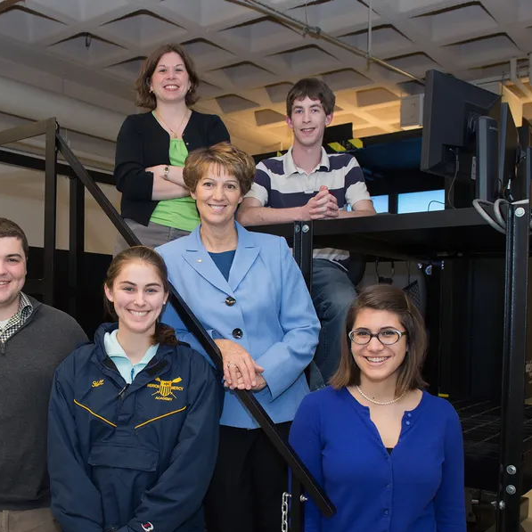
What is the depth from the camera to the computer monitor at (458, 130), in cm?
188.4
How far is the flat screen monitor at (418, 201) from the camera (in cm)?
377.7
